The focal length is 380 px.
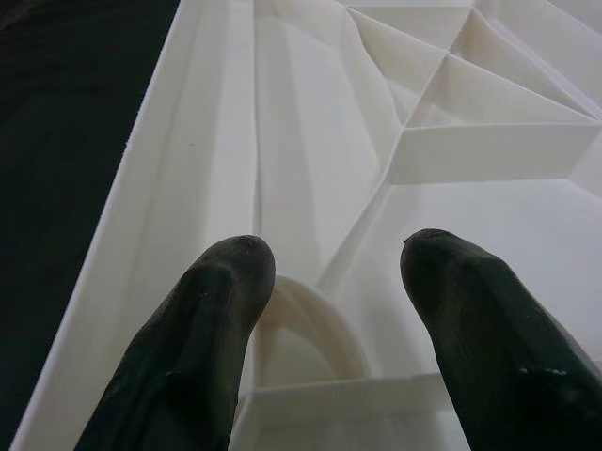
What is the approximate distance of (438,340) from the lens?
0.267ft

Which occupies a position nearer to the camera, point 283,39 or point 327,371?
point 327,371

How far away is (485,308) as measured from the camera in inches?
2.59

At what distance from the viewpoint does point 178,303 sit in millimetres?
66

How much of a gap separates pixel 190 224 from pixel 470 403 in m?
0.12

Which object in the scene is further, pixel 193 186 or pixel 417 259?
pixel 193 186

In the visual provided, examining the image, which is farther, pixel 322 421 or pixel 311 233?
pixel 311 233

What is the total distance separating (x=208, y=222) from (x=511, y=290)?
0.385 feet

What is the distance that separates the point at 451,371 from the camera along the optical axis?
7.5 cm

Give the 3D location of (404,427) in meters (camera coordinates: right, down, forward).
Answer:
(0.026, 0.055, 0.104)

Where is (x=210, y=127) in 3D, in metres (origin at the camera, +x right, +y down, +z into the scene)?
(-0.049, -0.049, 0.191)

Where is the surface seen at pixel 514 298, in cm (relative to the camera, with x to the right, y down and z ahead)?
(3.5, 1.2, 6.5)

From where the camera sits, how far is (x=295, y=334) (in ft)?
0.40

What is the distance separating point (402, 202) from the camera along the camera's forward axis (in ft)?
0.55

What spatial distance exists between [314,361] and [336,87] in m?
0.16

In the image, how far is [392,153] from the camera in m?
0.17

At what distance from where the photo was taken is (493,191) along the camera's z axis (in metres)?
0.18

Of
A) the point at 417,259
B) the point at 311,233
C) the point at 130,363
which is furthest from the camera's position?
the point at 311,233

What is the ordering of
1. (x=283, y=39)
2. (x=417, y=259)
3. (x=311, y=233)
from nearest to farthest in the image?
(x=417, y=259)
(x=311, y=233)
(x=283, y=39)

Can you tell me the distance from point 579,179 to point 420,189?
7.5cm

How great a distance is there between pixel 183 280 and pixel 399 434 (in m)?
0.07

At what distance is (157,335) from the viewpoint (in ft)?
0.20
